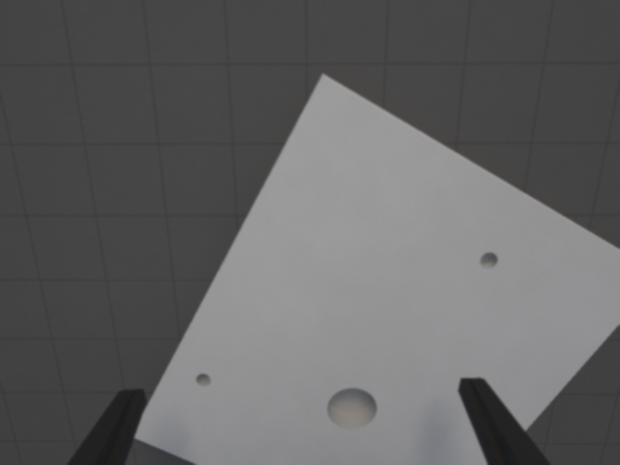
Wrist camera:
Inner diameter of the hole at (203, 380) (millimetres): 5
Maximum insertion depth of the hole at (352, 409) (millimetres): 9
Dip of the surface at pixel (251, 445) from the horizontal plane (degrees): 0
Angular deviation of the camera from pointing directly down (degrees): 18
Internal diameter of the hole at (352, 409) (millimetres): 17
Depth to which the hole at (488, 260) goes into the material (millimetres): 4
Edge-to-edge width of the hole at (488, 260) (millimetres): 5
